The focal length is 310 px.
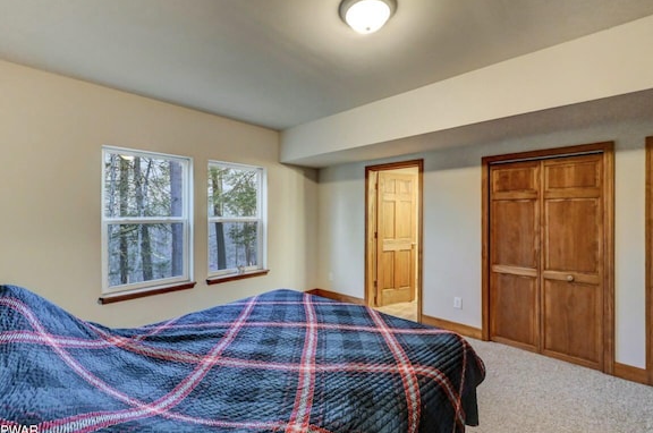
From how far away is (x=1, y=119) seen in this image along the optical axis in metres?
2.29

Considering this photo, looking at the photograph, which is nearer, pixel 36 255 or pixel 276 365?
pixel 276 365

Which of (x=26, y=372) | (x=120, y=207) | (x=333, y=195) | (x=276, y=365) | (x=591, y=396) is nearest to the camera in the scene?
(x=26, y=372)

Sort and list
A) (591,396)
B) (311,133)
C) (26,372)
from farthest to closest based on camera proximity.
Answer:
1. (311,133)
2. (591,396)
3. (26,372)

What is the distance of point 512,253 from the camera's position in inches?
128

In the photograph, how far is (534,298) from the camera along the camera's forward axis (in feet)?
10.3

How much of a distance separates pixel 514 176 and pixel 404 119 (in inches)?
51.0

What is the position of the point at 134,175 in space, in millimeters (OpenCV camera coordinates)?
(-1932, -416, 3079)

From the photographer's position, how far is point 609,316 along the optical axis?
2704mm

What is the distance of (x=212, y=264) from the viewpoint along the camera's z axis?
12.2 ft

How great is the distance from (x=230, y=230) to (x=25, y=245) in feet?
6.27

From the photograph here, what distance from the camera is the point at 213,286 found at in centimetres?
364

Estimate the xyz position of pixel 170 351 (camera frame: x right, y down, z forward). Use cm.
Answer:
(-70, 61, 140)

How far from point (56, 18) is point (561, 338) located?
4553 millimetres

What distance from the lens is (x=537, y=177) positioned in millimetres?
3098

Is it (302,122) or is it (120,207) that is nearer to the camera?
(120,207)

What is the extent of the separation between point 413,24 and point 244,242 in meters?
3.09

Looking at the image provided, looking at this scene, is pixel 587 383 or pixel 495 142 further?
pixel 495 142

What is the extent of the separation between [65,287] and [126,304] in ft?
1.71

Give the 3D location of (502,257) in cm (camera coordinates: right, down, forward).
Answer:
(182, 43, 332)

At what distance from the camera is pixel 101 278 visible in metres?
2.81

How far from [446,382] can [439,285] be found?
2.47m

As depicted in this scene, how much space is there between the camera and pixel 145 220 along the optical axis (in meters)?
3.14
